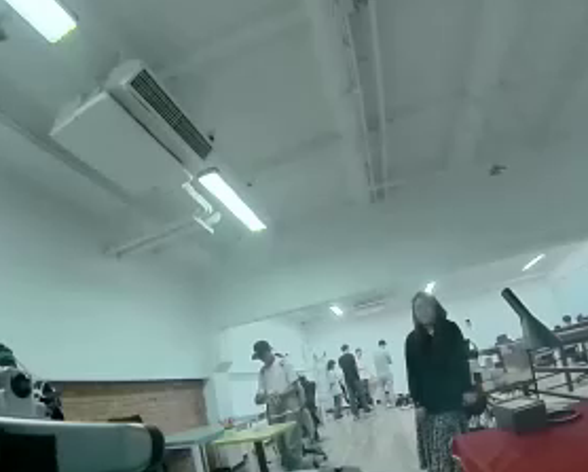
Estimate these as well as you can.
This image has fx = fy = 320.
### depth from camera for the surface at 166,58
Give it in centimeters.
240.3

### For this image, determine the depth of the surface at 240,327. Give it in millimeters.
5210

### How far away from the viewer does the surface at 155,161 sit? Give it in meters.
2.474

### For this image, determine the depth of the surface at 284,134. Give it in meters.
3.433

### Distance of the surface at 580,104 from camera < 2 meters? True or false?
False

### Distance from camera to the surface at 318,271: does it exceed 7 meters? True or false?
False

